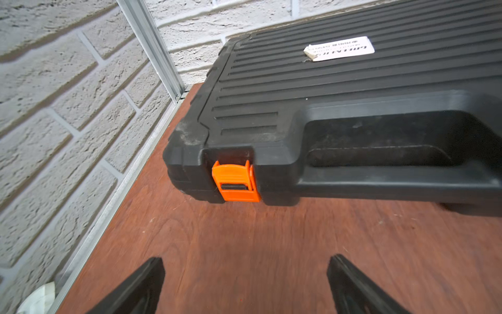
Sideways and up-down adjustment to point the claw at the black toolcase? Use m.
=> right by 0.103, up by 0.050
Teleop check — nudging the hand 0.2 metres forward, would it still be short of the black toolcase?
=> no
